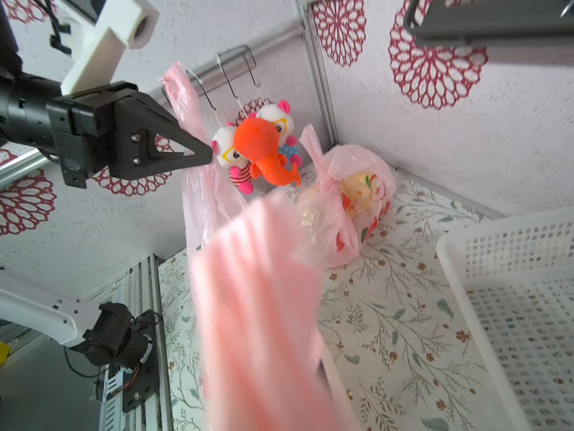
From the viewpoint of this photo, the spot at (38, 376) is 636 mm away.
The spot at (88, 312) and the spot at (427, 22) differ in depth, and the closer of them is the spot at (427, 22).
Measured point to point, the spot at (62, 234) and the spot at (88, 312) are 324 mm apart.
The spot at (496, 186) has a depth from the camera of 483 mm.
